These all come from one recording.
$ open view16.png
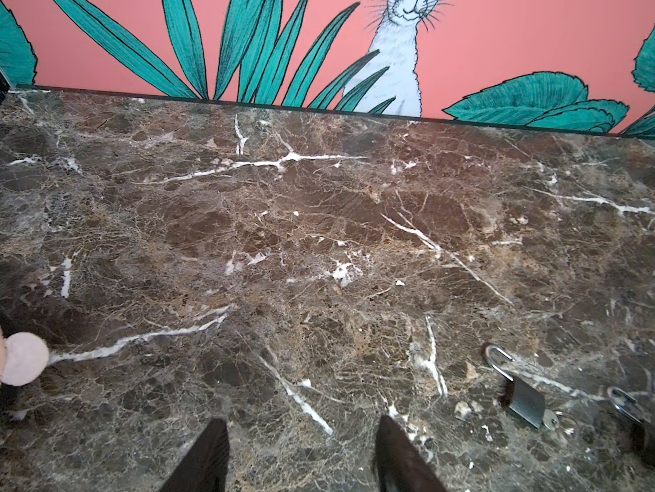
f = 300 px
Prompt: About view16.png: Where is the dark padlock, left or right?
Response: right

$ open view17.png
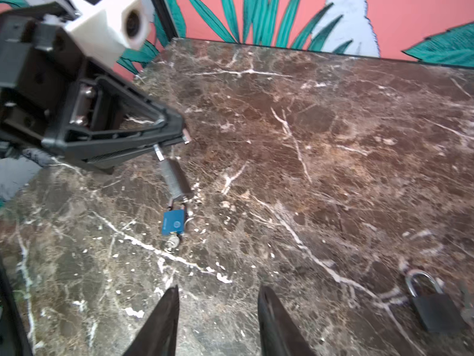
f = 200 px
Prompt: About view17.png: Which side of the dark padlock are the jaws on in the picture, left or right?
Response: left

